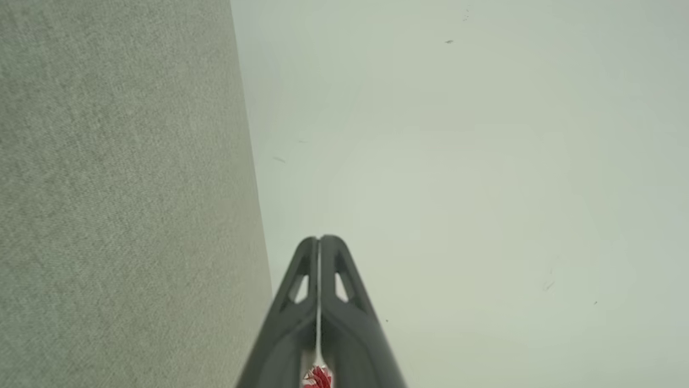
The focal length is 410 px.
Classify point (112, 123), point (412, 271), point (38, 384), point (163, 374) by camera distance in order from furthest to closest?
point (412, 271), point (163, 374), point (112, 123), point (38, 384)

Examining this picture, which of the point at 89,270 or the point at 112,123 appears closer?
the point at 89,270

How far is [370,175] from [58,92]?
53.7 cm

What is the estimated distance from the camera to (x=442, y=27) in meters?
0.576

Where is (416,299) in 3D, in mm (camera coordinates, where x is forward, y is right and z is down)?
(770, 137, 200)

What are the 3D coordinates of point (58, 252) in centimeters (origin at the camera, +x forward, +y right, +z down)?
(16.2, -12.1, 2.4)

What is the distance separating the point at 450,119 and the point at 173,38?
0.446m

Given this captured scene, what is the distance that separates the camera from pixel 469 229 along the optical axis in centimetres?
71.6

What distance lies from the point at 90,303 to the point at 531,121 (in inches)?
24.21

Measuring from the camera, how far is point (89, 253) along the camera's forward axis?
18.1 cm

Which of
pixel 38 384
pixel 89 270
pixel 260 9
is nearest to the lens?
pixel 38 384

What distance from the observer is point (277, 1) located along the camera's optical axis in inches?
21.72

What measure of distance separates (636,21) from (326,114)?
417 mm

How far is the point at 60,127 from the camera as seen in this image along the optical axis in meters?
0.166

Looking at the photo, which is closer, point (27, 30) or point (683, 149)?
point (27, 30)

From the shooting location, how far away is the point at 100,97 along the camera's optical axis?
193 millimetres

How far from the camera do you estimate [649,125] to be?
24.32 inches

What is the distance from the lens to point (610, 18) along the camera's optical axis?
0.560 m

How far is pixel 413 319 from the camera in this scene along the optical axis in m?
0.780

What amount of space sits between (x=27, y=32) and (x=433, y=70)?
52.4 centimetres

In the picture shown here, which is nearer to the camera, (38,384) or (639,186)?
(38,384)

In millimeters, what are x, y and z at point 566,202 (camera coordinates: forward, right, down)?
(685, 358, 15)

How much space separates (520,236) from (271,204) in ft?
1.404
